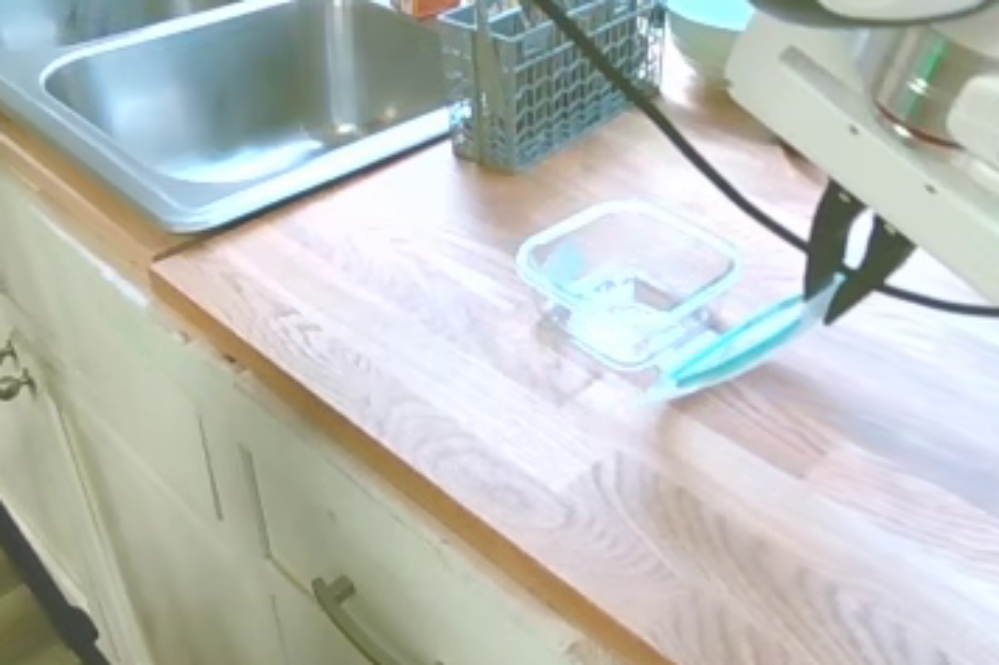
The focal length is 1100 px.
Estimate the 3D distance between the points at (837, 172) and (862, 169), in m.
0.016
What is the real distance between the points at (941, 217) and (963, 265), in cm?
2.4
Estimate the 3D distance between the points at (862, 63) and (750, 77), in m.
0.087
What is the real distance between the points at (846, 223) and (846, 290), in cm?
4.2
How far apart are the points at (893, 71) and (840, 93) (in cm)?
6.4
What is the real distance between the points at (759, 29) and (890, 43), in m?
0.094
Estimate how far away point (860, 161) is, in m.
0.515
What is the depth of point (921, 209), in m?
0.499
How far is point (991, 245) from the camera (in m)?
0.479
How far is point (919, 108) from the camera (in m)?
0.444
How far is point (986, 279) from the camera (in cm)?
48.9
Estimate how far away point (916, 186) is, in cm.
49.6
